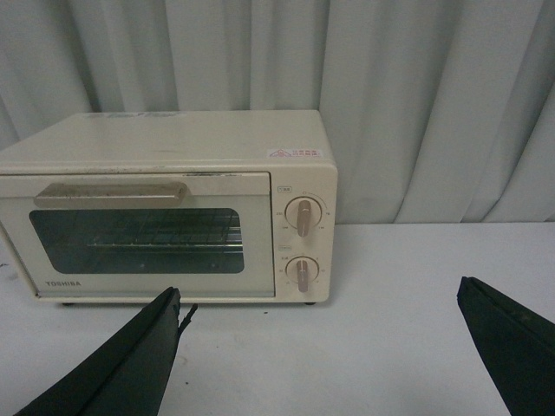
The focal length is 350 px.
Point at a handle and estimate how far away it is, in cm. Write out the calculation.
Pixel: (61, 195)
Opposite edges: (35, 196), (184, 195)
Apparent size = √((184 - 35)² + (196 - 195)²) = 149 px
True size ≈ 13.4 cm
Distance from the camera = focal length · true size / apparent size = 350 · 13.4 / 149 = 31.5 cm
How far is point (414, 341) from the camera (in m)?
0.395
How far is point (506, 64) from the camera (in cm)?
43.2
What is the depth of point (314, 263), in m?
0.381
